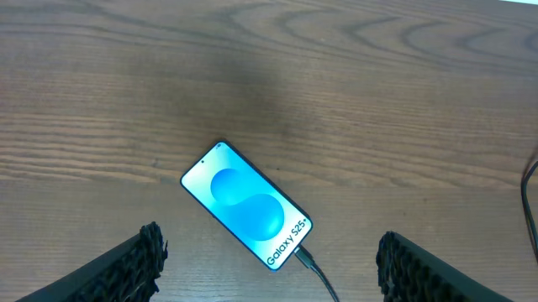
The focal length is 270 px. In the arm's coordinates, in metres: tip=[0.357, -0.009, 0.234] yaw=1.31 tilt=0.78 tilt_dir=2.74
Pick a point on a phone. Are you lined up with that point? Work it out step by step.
Phone: at (261, 215)
Spot straight below the gripper: (240, 242)
Error right in the picture ≈ 0.023 m
Error up in the picture ≈ 0.031 m
Picture right, in the arm's axes = (cos(yaw), sin(yaw)) = (cos(1.31), sin(1.31)) = (0.258, 0.966)
Picture up, in the arm's axes = (-sin(yaw), cos(yaw)) = (-0.966, 0.258)
Move = error right × picture right + error up × picture up = 0.023 × (0.258, 0.966) + 0.031 × (-0.966, 0.258) = (-0.024, 0.030) m
Target = tip + move = (0.357, -0.009) + (-0.024, 0.030) = (0.333, 0.021) m
Length of the move = √((-0.024)² + 0.030²) = 0.038 m
Lined up (within 0.02 m)? 0.038 ≥ 0.02, so no
